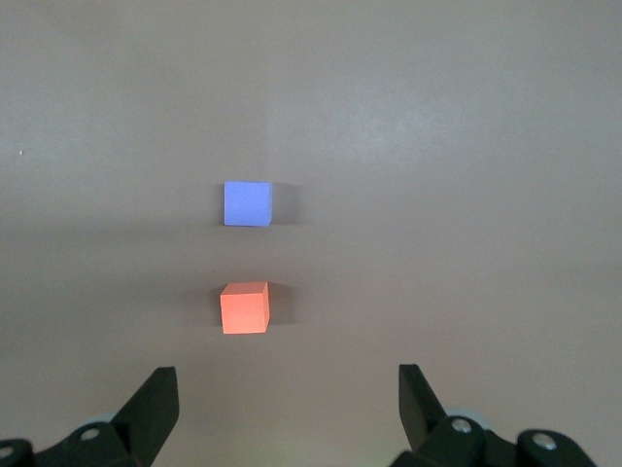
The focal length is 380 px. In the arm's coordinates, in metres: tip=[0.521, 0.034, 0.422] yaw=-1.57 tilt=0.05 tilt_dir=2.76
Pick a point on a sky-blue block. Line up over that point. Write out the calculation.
Sky-blue block: pixel (247, 198)
Going straight down, the gripper lands at: (308, 230)
Gap right in the picture ~ -0.081 m
Gap up in the picture ~ 0.053 m
Picture right, in the arm's axes = (cos(yaw), sin(yaw)) = (cos(-1.57), sin(-1.57)) = (0.001, -1.000)
Picture up, in the arm's axes = (-sin(yaw), cos(yaw)) = (1.000, 0.001)
Move = gap right * picture right + gap up * picture up = -0.081 * (0.001, -1.000) + 0.053 * (1.000, 0.001) = (0.053, 0.081) m
New position = tip + move = (0.521, 0.034) + (0.053, 0.081) = (0.574, 0.115) m
Length of the move = sqrt(0.053**2 + 0.081**2) = 0.097 m
Already lined up (within 0.02 m)? 0.097 >= 0.02, so no
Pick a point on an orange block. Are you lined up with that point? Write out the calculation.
Orange block: pixel (245, 305)
Going straight down, the gripper lands at: (308, 230)
Gap right in the picture ~ -0.090 m
Gap up in the picture ~ -0.100 m
Picture right, in the arm's axes = (cos(yaw), sin(yaw)) = (cos(-1.57), sin(-1.57)) = (0.001, -1.000)
Picture up, in the arm's axes = (-sin(yaw), cos(yaw)) = (1.000, 0.001)
Move = gap right * picture right + gap up * picture up = -0.090 * (0.001, -1.000) + (-0.100) * (1.000, 0.001) = (-0.100, 0.090) m
New position = tip + move = (0.521, 0.034) + (-0.100, 0.090) = (0.421, 0.124) m
Length of the move = sqrt((-0.100)**2 + 0.090**2) = 0.135 m
Lined up (within 0.02 m)? 0.135 >= 0.02, so no
